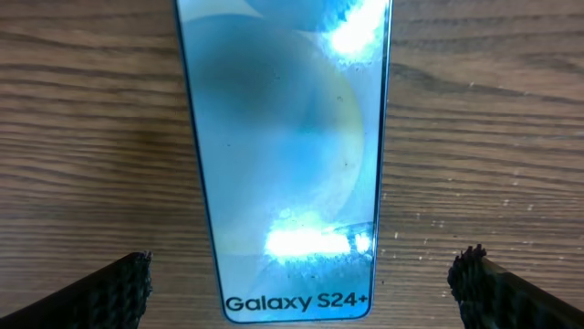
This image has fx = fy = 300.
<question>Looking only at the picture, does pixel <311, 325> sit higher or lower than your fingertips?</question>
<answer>Lower.</answer>
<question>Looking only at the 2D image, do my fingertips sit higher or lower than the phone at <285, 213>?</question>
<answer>Lower.</answer>
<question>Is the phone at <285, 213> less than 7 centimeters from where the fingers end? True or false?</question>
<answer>True.</answer>
